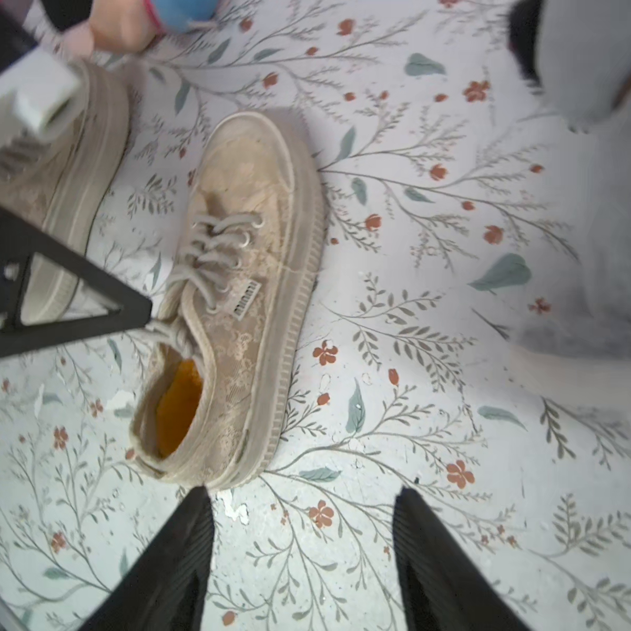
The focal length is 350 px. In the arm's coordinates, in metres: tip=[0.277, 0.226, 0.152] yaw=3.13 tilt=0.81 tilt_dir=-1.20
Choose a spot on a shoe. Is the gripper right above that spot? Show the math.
Shoe: at (225, 329)
Spot straight below the gripper: (386, 456)
Offset right in the image: about -0.079 m
Offset up in the image: about 0.066 m
Image right, in the arm's axes = (cos(yaw), sin(yaw)) = (cos(3.13), sin(3.13)) = (-1.000, 0.012)
Image up, in the arm's axes = (-sin(yaw), cos(yaw)) = (-0.012, -1.000)
Move = offset right * image right + offset up * image up = -0.079 * (-1.000, 0.012) + 0.066 * (-0.012, -1.000) = (0.078, -0.067) m
Target = tip + move = (0.277, 0.226) + (0.078, -0.067) = (0.355, 0.159) m
Length of the move = sqrt(0.078^2 + (-0.067)^2) = 0.103 m
Lined up (within 0.02 m)? 0.103 >= 0.02, so no
